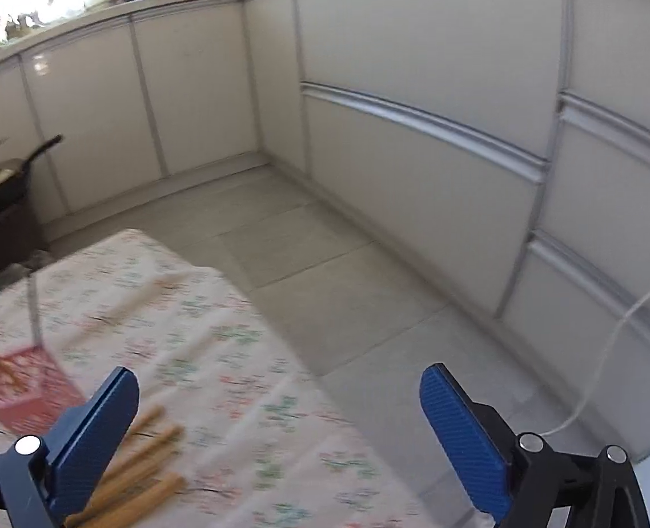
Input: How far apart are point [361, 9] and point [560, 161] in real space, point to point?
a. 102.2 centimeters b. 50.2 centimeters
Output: b
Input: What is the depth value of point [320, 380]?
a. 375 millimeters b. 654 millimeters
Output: b
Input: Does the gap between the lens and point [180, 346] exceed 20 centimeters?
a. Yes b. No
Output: a
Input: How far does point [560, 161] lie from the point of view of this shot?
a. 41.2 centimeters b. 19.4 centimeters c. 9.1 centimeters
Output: a
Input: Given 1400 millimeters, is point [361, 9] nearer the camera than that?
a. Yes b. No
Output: a
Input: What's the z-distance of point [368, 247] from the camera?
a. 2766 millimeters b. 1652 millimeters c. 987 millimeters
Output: c
